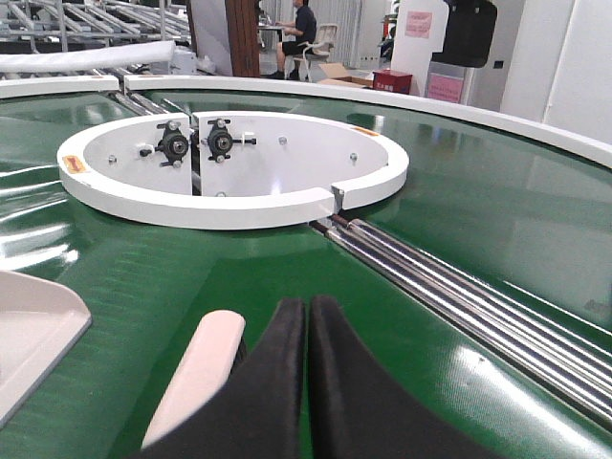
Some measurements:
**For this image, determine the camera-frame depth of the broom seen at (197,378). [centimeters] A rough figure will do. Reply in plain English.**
It's 33 centimetres away.

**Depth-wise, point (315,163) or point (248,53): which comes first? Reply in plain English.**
Point (315,163) is nearer the lens.

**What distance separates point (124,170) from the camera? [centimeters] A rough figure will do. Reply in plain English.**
Maybe 97 centimetres.

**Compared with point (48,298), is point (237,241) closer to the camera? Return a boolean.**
False

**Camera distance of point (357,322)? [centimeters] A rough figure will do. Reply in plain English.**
Somewhere near 49 centimetres.

